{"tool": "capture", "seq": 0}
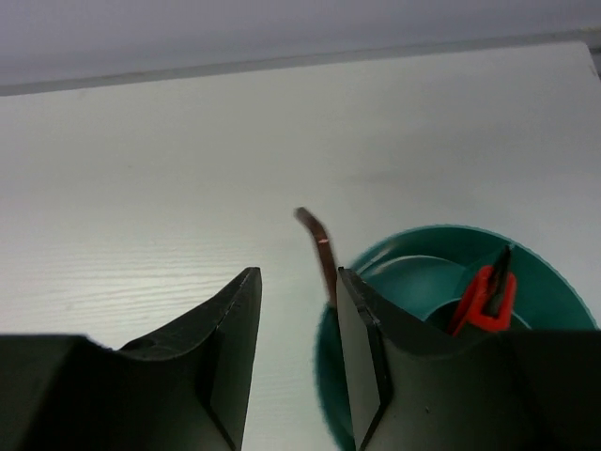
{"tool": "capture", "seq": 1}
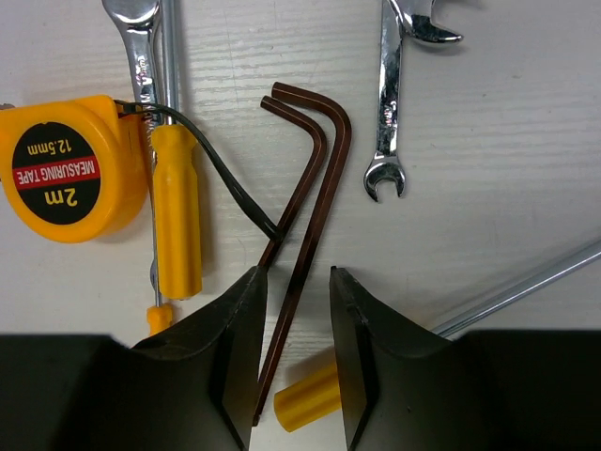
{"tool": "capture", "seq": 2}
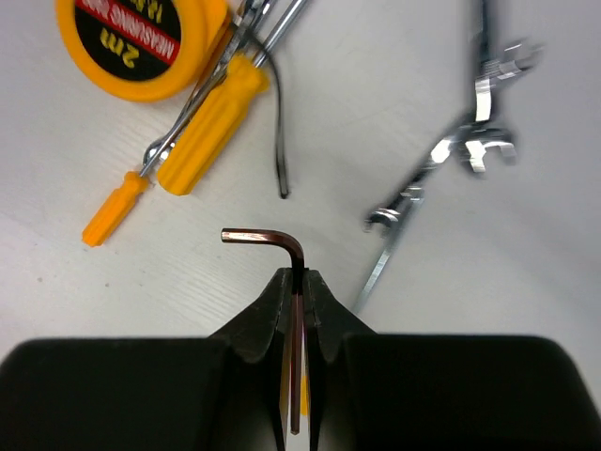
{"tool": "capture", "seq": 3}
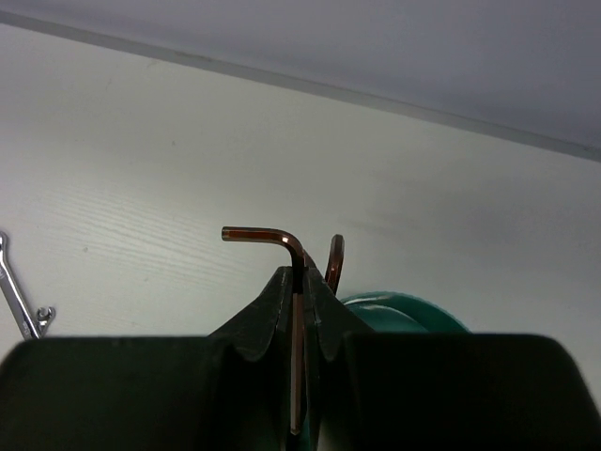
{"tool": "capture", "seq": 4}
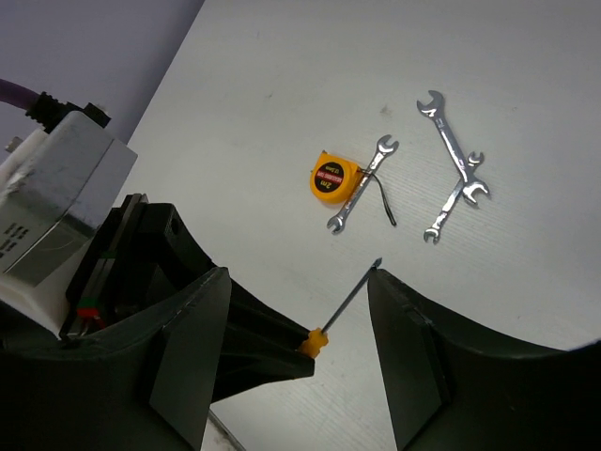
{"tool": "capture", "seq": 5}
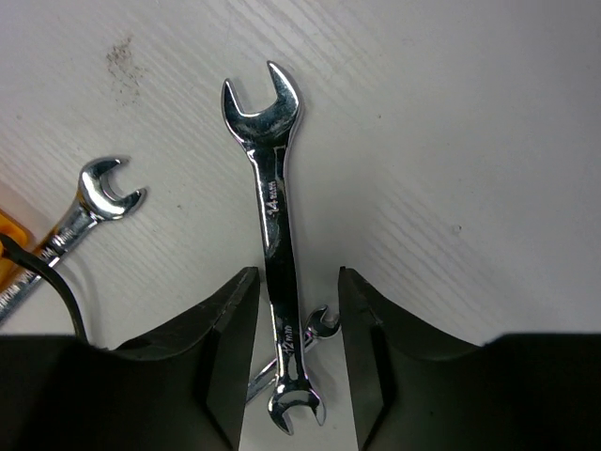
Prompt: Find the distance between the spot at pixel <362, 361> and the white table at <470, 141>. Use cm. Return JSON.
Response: {"result_cm": 9.4}

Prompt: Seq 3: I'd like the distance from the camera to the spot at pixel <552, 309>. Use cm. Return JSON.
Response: {"result_cm": 33.1}

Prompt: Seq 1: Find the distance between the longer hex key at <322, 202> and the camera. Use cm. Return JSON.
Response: {"result_cm": 14.5}

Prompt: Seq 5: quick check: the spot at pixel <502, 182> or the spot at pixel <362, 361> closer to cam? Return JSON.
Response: {"result": "spot at pixel <362, 361>"}

